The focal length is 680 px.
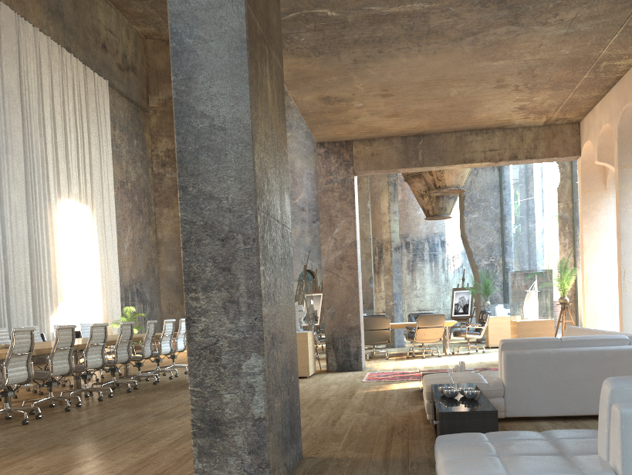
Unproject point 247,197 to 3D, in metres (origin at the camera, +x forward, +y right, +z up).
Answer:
(3.83, -0.38, 0.21)

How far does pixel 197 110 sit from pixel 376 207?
21538 mm

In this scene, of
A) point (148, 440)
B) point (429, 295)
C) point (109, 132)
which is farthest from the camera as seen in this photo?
point (429, 295)

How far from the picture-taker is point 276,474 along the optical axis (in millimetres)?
3812

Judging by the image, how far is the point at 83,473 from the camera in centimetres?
457

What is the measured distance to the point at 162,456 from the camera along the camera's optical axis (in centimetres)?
502

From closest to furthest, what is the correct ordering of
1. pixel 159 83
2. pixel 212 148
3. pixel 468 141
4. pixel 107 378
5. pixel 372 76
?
pixel 212 148, pixel 372 76, pixel 468 141, pixel 107 378, pixel 159 83

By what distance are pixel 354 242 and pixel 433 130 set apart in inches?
86.2

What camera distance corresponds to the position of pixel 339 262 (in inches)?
451

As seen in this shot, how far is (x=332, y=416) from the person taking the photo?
652 cm

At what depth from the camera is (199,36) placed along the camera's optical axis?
3949 millimetres

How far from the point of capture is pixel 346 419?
6339 mm

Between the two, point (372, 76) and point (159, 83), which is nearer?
point (372, 76)

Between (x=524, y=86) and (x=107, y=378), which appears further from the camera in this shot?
(x=107, y=378)

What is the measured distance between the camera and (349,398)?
7.84m

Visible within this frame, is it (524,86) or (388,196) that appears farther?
(388,196)

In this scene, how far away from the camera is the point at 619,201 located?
360 inches

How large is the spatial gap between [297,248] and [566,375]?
20179mm

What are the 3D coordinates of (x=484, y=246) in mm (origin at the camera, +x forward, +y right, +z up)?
(17474, 4314, -247)

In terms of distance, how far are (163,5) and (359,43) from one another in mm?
18661

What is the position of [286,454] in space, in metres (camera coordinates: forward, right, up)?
(4.15, -0.19, -1.37)

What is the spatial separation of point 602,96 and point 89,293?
15116 millimetres

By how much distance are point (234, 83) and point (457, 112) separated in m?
6.93
